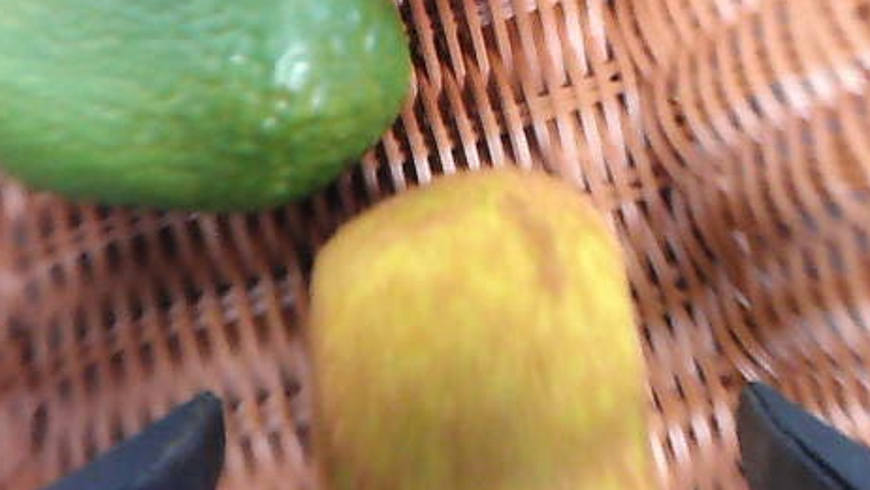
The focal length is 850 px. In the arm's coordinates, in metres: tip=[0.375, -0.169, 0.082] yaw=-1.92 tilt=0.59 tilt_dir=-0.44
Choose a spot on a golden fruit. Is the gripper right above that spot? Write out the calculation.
Golden fruit: at (481, 404)
Where the gripper would land: (492, 412)
Error right in the picture: about -0.003 m
Error up in the picture: about 0.001 m
Picture right, in the arm's axes = (cos(yaw), sin(yaw)) = (cos(-1.92), sin(-1.92)) = (-0.342, -0.940)
Picture up, in the arm's axes = (-sin(yaw), cos(yaw)) = (0.940, -0.342)
Move = error right * picture right + error up * picture up = -0.003 * (-0.342, -0.940) + 0.001 * (0.940, -0.342) = (0.002, 0.002) m
Target = tip + move = (0.375, -0.169) + (0.002, 0.002) = (0.377, -0.167) m
Length of the move = sqrt(0.002^2 + 0.002^2) = 0.003 m
Lined up (within 0.02 m)? 0.003 < 0.02, so yes
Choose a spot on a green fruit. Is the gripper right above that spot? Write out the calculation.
Green fruit: at (142, 27)
Where the gripper would land: (492, 412)
Error right in the picture: about -0.051 m
Error up in the picture: about 0.054 m
Picture right, in the arm's axes = (cos(yaw), sin(yaw)) = (cos(-1.92), sin(-1.92)) = (-0.342, -0.940)
Picture up, in the arm's axes = (-sin(yaw), cos(yaw)) = (0.940, -0.342)
Move = error right * picture right + error up * picture up = -0.051 * (-0.342, -0.940) + 0.054 * (0.940, -0.342) = (0.068, 0.029) m
Target = tip + move = (0.375, -0.169) + (0.068, 0.029) = (0.443, -0.140) m
Length of the move = sqrt(0.068^2 + 0.029^2) = 0.074 m
Lined up (within 0.02 m)? 0.074 >= 0.02, so no
